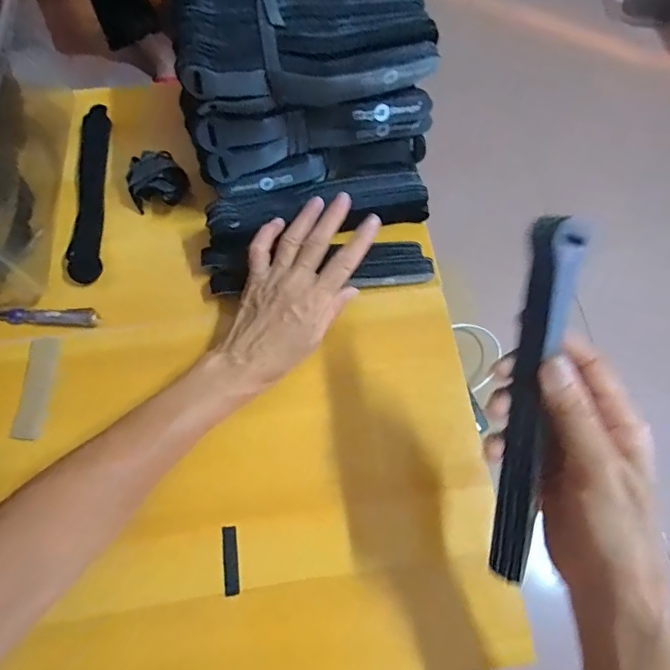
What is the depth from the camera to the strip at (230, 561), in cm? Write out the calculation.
Edges: (228, 526), (232, 596)
Real span across the line of sight ≈ 5.3 cm
Span in pixels = sqrt((232 - 228)^2 + (596 - 526)^2) = 70 px
Focal length ≈ 470 px
Depth = focal length * real span / span in pixels = 470 * 5.3 / 70 = 35.6 cm
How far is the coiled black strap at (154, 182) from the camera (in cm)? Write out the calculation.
Edges: (126, 182), (189, 182)
Real span across the line of sight ≈ 6.1 cm
Span in pixels = 189 - 126 = 63 px
Depth = focal length * real span / span in pixels = 470 * 6.1 / 63 = 45.5 cm
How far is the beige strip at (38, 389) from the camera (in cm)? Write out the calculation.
Edges: (48, 337), (24, 441)
Real span across the line of sight ≈ 9.1 cm
Span in pixels = sqrt((48 - 24)^2 + (441 - 337)^2) = 107 px
Depth = focal length * real span / span in pixels = 470 * 9.1 / 107 = 40.0 cm
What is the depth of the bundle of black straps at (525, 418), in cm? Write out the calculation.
Edges: (563, 215), (510, 582)
Real span across the line of sight ≈ 20.2 cm
Span in pixels = sqrt((563 - 510)^2 + (582 - 215)^2) = 371 px
Depth = focal length * real span / span in pixels = 470 * 20.2 / 371 = 25.6 cm
